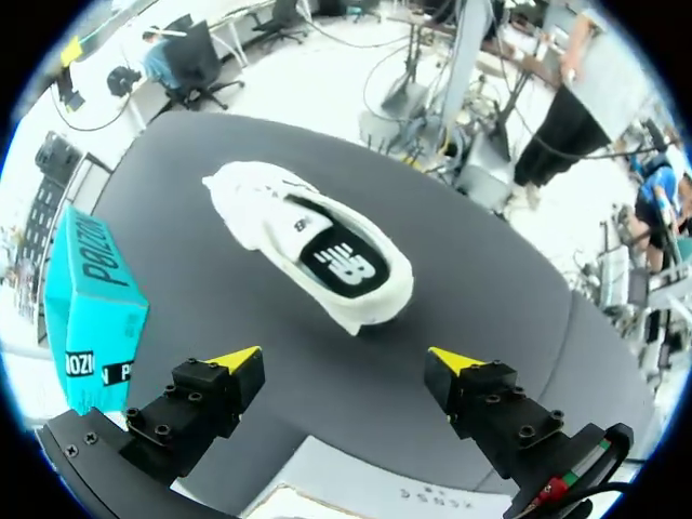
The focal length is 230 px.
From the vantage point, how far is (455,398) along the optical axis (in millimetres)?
72

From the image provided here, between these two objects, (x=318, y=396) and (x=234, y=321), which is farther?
(x=234, y=321)

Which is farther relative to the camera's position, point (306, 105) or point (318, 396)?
point (306, 105)

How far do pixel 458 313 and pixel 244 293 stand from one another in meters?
0.261

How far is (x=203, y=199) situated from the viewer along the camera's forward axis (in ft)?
1.022

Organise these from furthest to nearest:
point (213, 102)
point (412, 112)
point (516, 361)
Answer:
1. point (213, 102)
2. point (412, 112)
3. point (516, 361)

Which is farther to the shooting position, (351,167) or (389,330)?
(351,167)

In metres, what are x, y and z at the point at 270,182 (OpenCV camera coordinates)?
(-0.083, -0.090, 0.225)

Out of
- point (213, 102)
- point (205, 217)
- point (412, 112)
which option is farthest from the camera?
point (213, 102)

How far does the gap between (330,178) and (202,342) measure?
287mm

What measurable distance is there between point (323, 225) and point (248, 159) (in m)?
0.234

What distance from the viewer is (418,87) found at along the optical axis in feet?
2.969

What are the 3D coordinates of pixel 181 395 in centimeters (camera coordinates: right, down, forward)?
(-6.0, 4.6, 5.6)

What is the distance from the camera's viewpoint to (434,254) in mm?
261

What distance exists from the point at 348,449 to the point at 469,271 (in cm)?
26.2

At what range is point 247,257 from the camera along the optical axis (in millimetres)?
278

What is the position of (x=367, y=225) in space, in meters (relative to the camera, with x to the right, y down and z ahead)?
(0.016, -0.034, 0.190)

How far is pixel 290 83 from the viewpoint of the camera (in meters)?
1.491

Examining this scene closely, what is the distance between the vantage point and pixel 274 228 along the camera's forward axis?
0.199m

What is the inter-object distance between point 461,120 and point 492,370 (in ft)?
4.007

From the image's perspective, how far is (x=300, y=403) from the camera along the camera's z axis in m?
0.228

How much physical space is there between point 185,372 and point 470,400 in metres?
0.103

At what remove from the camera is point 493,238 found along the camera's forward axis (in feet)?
0.853
